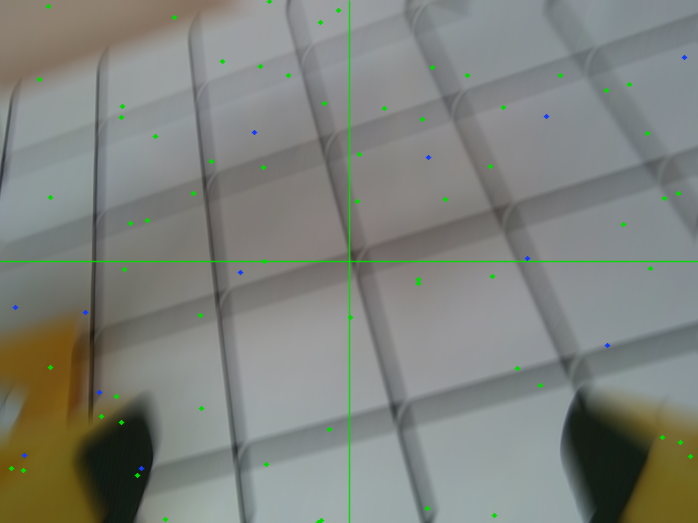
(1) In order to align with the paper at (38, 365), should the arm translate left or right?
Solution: left
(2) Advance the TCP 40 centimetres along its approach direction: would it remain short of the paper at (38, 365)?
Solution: no
